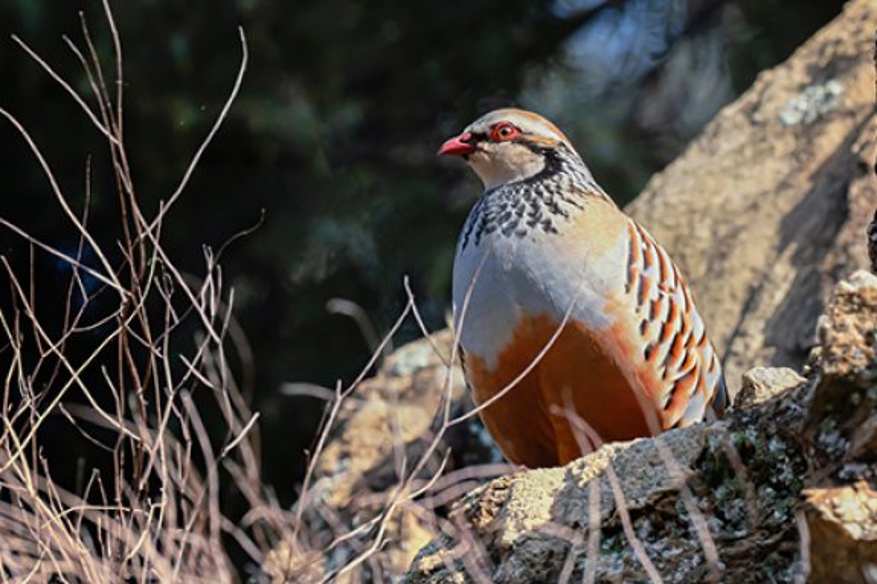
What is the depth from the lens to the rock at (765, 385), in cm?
758.1
